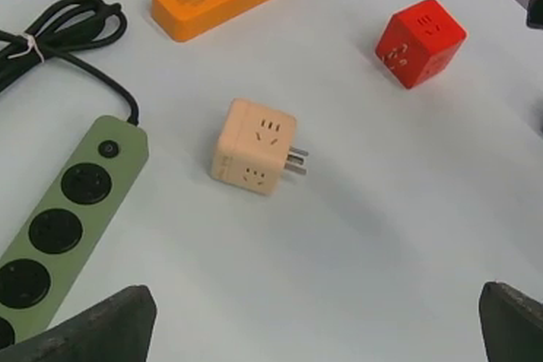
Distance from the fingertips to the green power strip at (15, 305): 0.315m.
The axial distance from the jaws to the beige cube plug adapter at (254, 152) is 0.256m.
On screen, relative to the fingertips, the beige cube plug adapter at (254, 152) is higher.
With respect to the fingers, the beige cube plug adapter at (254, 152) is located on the left.
